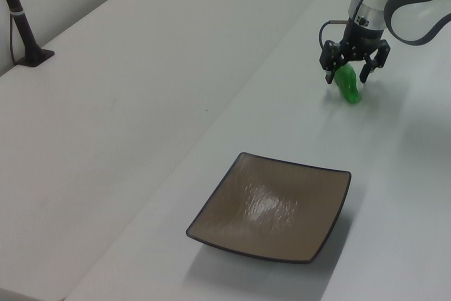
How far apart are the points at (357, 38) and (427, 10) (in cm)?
21.9
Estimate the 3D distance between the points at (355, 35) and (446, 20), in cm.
23.1
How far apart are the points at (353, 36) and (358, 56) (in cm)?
7.1
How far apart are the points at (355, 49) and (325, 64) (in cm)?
6.8
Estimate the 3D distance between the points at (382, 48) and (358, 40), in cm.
9.4
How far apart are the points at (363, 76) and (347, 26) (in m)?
0.152
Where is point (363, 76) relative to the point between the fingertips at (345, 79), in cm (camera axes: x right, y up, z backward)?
4.0, 0.7, -0.6
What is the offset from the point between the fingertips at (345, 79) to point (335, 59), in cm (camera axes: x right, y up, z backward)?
-2.3, 3.9, 4.6
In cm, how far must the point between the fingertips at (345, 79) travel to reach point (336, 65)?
6.9
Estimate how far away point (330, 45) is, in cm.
122.6
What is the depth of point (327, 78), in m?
1.293
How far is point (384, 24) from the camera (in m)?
1.173
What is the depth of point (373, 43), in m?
1.212
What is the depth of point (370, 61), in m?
1.279
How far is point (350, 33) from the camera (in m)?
1.207
